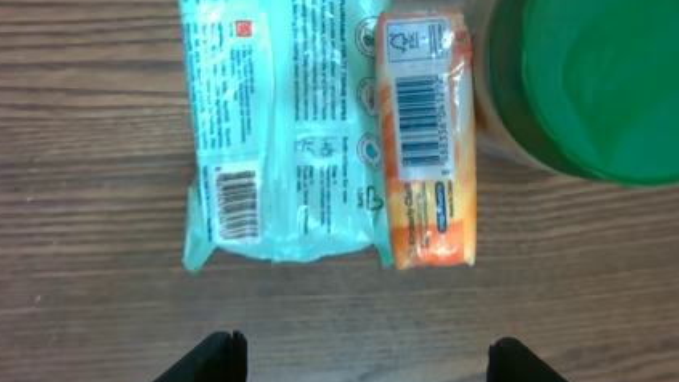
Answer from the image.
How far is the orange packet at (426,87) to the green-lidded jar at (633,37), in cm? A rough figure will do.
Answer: 5
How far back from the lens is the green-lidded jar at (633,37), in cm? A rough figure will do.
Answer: 12
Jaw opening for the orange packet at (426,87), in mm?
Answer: 25
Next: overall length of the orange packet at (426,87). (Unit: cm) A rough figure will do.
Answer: 7
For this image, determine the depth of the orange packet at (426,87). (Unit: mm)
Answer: 144
